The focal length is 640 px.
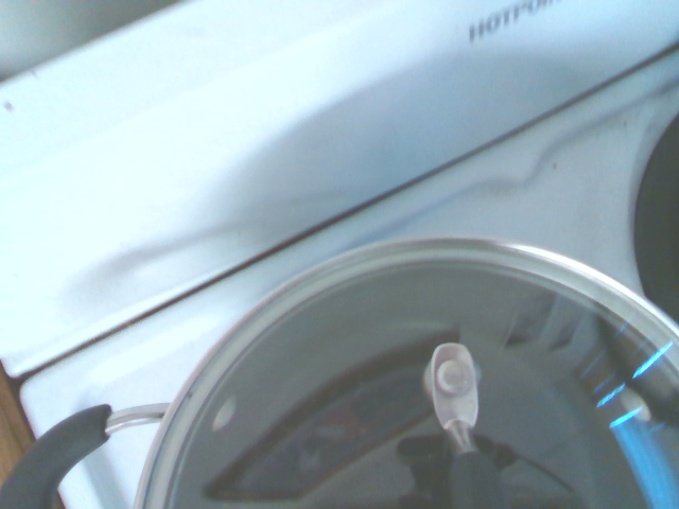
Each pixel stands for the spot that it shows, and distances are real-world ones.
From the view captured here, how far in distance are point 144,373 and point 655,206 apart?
0.242m

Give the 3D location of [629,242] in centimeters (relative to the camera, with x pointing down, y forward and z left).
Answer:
(-0.3, 30.3, -13.5)

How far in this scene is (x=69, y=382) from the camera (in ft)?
0.930

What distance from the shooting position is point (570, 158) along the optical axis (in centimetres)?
30.9

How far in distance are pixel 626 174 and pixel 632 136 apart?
1.9cm

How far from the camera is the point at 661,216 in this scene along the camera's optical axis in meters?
0.296

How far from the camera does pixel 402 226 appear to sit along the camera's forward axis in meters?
0.302

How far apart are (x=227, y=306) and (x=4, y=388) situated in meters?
0.097

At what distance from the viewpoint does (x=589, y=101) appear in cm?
31.1

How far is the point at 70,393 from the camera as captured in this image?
0.282 m

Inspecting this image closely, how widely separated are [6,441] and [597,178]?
0.285m

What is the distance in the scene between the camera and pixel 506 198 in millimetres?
306

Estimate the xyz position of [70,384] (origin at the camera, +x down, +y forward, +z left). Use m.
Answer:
(0.059, 0.283, 0.118)

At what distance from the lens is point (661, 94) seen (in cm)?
31.4

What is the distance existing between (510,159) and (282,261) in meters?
0.119

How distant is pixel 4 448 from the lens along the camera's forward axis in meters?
0.264

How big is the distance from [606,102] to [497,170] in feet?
0.203

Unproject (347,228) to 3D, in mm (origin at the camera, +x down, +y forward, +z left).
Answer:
(-9, 301, -3)
